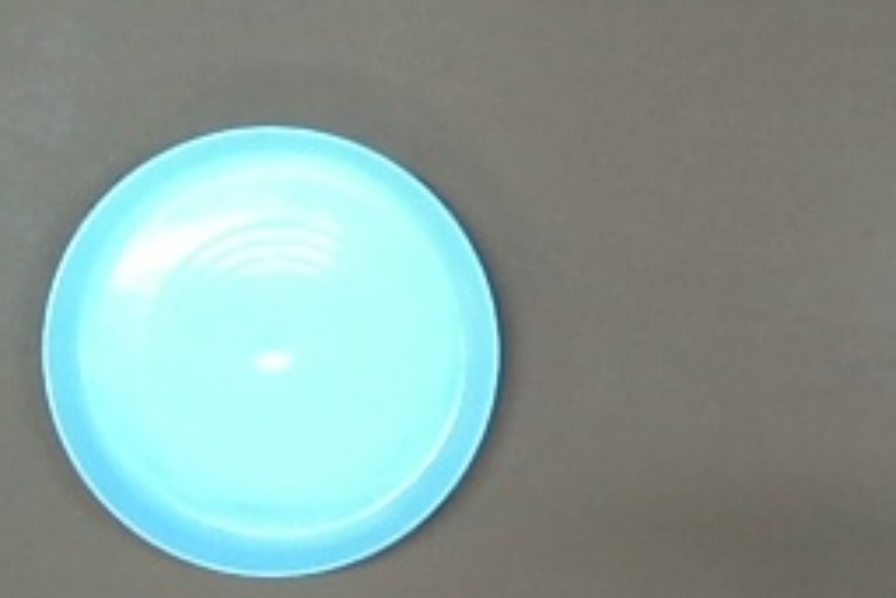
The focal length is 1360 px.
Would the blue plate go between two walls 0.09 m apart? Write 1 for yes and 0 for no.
0
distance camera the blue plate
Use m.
Approximately 0.567 m.
